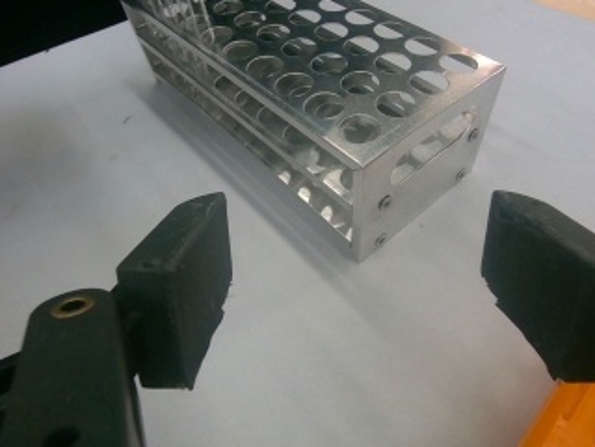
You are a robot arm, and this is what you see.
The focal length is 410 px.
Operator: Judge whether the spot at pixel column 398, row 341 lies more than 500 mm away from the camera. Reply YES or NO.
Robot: NO
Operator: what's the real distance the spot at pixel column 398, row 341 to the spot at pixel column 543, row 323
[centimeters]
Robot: Roughly 11.9 cm.
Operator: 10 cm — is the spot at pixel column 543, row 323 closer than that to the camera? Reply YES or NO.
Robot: YES
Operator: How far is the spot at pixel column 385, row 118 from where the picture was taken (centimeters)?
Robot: Estimated at 17.5 cm.
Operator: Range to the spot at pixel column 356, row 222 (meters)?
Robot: I'd say 0.194 m.
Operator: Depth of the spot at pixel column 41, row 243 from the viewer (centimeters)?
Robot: Roughly 25.3 cm from the viewpoint.
